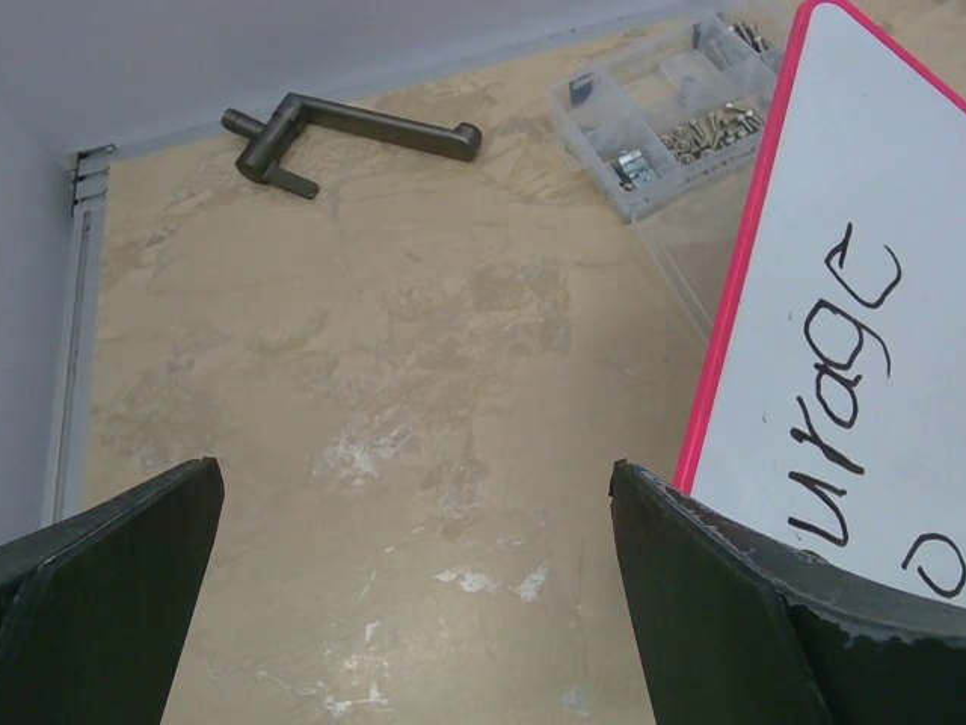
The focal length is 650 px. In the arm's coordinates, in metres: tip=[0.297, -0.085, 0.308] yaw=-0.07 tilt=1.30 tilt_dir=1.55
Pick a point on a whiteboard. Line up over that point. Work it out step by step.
Whiteboard: at (882, 434)
Where the gripper would land: (517, 606)
Gap right in the image ≈ 0.179 m
Gap up in the image ≈ 0.058 m
Image right, in the arm's axes = (cos(yaw), sin(yaw)) = (cos(-0.07), sin(-0.07)) = (0.998, -0.070)
Image up, in the arm's axes = (-sin(yaw), cos(yaw)) = (0.070, 0.998)
Move = gap right · image right + gap up · image up = 0.179 · (0.998, -0.070) + 0.058 · (0.070, 0.998) = (0.183, 0.045) m
Target = tip + move = (0.297, -0.085) + (0.183, 0.045) = (0.480, -0.040) m
Length of the move = √(0.183² + 0.045²) = 0.188 m
Already lined up (within 0.02 m)? 0.188 ≥ 0.02, so no
